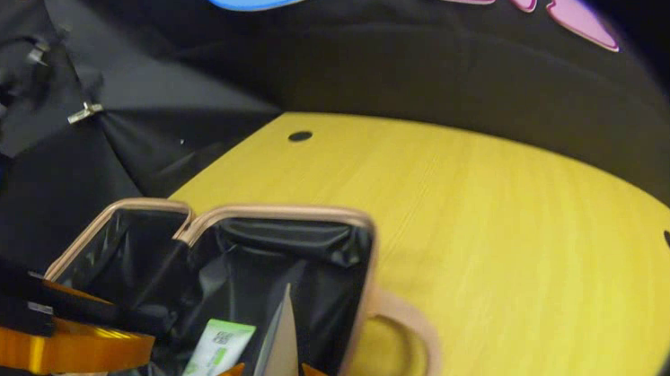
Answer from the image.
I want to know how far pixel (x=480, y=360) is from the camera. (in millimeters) 223
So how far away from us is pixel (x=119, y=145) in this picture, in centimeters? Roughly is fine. 62
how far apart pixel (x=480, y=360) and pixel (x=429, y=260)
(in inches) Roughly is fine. 6
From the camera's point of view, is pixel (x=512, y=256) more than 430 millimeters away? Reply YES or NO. NO.
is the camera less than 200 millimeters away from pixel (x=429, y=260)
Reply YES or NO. NO.
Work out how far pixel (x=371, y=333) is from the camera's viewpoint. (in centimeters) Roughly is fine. 27
